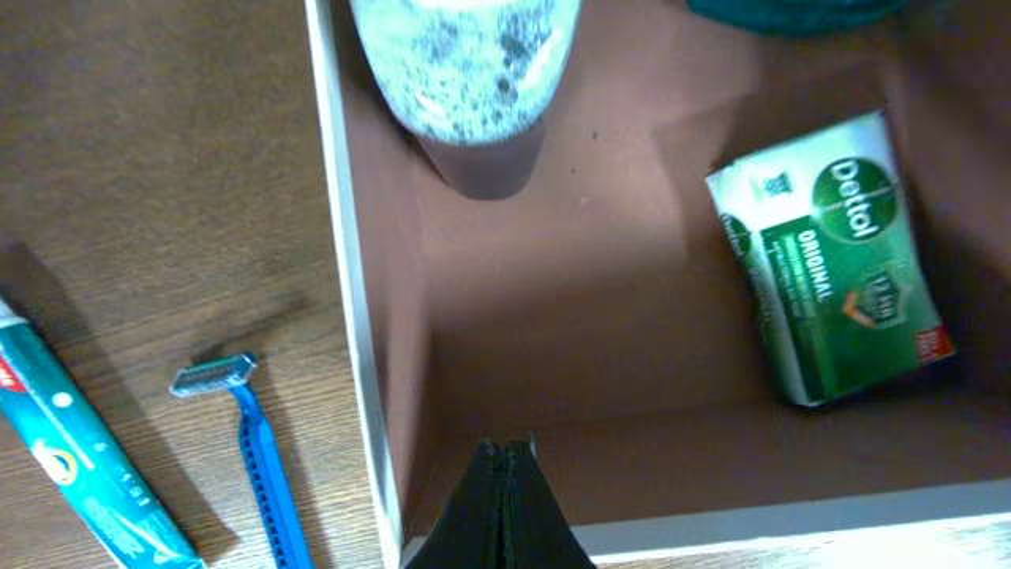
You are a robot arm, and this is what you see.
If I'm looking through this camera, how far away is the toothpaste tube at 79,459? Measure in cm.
19.3 cm
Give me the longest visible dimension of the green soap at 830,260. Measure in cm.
9.0 cm
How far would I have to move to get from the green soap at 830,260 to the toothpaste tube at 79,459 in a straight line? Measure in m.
0.282 m
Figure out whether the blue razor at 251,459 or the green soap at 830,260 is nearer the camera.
The green soap
